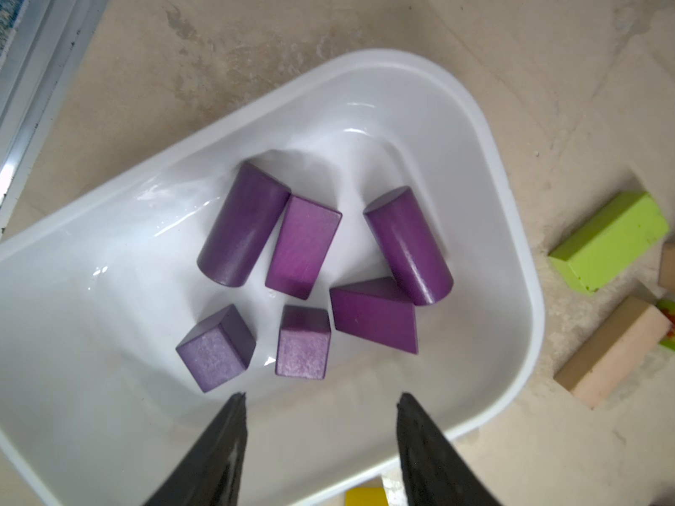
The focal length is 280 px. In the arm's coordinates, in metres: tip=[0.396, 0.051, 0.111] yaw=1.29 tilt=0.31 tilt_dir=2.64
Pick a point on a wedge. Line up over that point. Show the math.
Wedge: pixel (374, 313)
Where the gripper would land: (315, 314)
Offset right in the picture ~ 0.032 m
Offset up in the picture ~ 0.003 m
Picture right, in the arm's axes = (cos(yaw), sin(yaw)) = (cos(1.29), sin(1.29)) = (0.277, 0.961)
Picture up, in the arm's axes = (-sin(yaw), cos(yaw)) = (-0.961, 0.277)
Move = offset right * picture right + offset up * picture up = 0.032 * (0.277, 0.961) + 0.003 * (-0.961, 0.277) = (0.006, 0.032) m
Target = tip + move = (0.396, 0.051) + (0.006, 0.032) = (0.402, 0.083) m
Distance to move = sqrt(0.006**2 + 0.032**2) = 0.033 m
Lined up before the move (within 0.02 m)? 0.033 >= 0.02, so no
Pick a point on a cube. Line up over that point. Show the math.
Cube: pixel (303, 342)
Where the gripper would land: (315, 314)
Offset right in the picture ~ -0.007 m
Offset up in the picture ~ -0.010 m
Picture right, in the arm's axes = (cos(yaw), sin(yaw)) = (cos(1.29), sin(1.29)) = (0.277, 0.961)
Picture up, in the arm's axes = (-sin(yaw), cos(yaw)) = (-0.961, 0.277)
Move = offset right * picture right + offset up * picture up = -0.007 * (0.277, 0.961) + (-0.010) * (-0.961, 0.277) = (0.008, -0.009) m
Target = tip + move = (0.396, 0.051) + (0.008, -0.009) = (0.404, 0.042) m
Distance to move = sqrt(0.008**2 + (-0.009)**2) = 0.012 m
Lined up before the move (within 0.02 m)? 0.012 < 0.02, so yes
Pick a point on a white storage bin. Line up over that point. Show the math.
White storage bin: pixel (502, 175)
Where the gripper would land: (315, 314)
Offset right in the picture ~ 0.072 m
Offset up in the picture ~ 0.072 m
Picture right, in the arm's axes = (cos(yaw), sin(yaw)) = (cos(1.29), sin(1.29)) = (0.277, 0.961)
Picture up, in the arm's axes = (-sin(yaw), cos(yaw)) = (-0.961, 0.277)
Move = offset right * picture right + offset up * picture up = 0.072 * (0.277, 0.961) + 0.072 * (-0.961, 0.277) = (-0.049, 0.089) m
Target = tip + move = (0.396, 0.051) + (-0.049, 0.089) = (0.347, 0.140) m
Distance to move = sqrt((-0.049)**2 + 0.089**2) = 0.102 m
Lined up before the move (within 0.02 m)? 0.102 >= 0.02, so no
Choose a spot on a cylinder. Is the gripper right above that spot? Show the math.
Cylinder: pixel (243, 224)
Where the gripper would land: (315, 314)
Offset right in the picture ~ -0.037 m
Offset up in the picture ~ 0.052 m
Picture right, in the arm's axes = (cos(yaw), sin(yaw)) = (cos(1.29), sin(1.29)) = (0.277, 0.961)
Picture up, in the arm's axes = (-sin(yaw), cos(yaw)) = (-0.961, 0.277)
Move = offset right * picture right + offset up * picture up = -0.037 * (0.277, 0.961) + 0.052 * (-0.961, 0.277) = (-0.060, -0.021) m
Target = tip + move = (0.396, 0.051) + (-0.060, -0.021) = (0.336, 0.030) m
Distance to move = sqrt((-0.060)**2 + (-0.021)**2) = 0.064 m
Lined up (within 0.02 m)? 0.064 >= 0.02, so no
